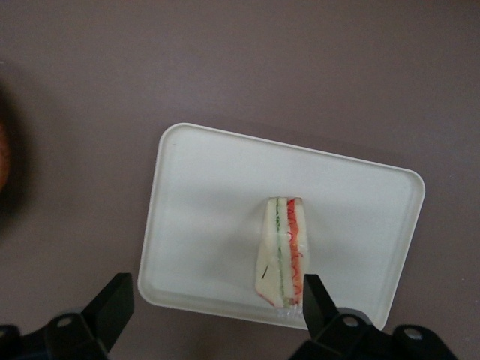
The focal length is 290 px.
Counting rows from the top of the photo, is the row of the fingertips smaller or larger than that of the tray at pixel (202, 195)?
larger
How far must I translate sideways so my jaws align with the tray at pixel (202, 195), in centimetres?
left by 4.2 centimetres
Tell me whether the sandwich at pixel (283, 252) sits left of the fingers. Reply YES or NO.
NO
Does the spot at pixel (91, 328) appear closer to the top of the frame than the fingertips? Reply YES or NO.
NO
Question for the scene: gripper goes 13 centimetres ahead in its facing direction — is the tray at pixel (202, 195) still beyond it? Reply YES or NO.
YES
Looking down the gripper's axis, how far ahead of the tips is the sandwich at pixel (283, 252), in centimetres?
about 18.6 centimetres
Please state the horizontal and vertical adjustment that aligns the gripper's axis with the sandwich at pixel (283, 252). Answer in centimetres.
right by 6.5 centimetres and down by 6.4 centimetres
